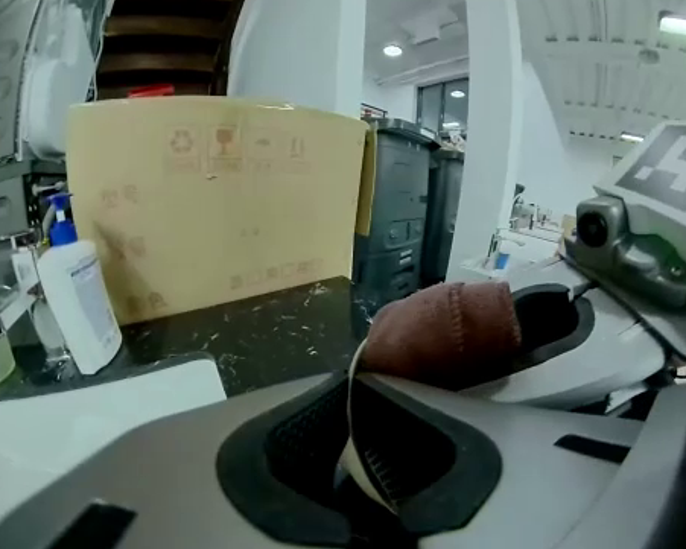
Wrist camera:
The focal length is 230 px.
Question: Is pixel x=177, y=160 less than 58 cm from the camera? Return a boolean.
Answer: True

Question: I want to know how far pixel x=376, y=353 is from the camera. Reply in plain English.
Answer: The camera sees pixel x=376, y=353 at a depth of 12.0 cm.

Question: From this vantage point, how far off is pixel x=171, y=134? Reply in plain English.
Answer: The z-distance from the camera to pixel x=171, y=134 is 24.0 cm.

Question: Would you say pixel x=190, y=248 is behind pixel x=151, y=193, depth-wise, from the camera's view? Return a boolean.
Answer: True

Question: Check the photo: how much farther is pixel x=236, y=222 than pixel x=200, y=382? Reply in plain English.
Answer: The extra depth of pixel x=236, y=222 over pixel x=200, y=382 is 13.0 cm.

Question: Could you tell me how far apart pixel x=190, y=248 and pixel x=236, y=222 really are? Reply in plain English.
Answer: Pixel x=236, y=222 lies at a distance from pixel x=190, y=248 of about 8.4 cm.

